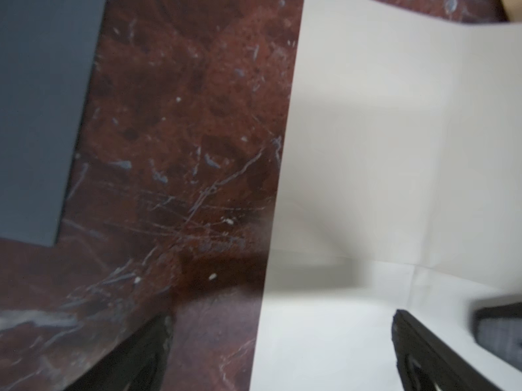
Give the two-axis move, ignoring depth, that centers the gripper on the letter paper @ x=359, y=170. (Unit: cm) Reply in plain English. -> I'd say 3.8 centimeters to the right and 5.0 centimeters up.
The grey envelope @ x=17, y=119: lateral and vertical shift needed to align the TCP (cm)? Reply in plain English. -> 8.9 centimeters to the left and 7.6 centimeters up, roughly.
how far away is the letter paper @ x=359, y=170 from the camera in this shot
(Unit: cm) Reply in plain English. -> Depth: 10.6 centimeters.
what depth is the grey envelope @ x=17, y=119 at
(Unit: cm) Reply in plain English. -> Roughly 7.4 centimeters.
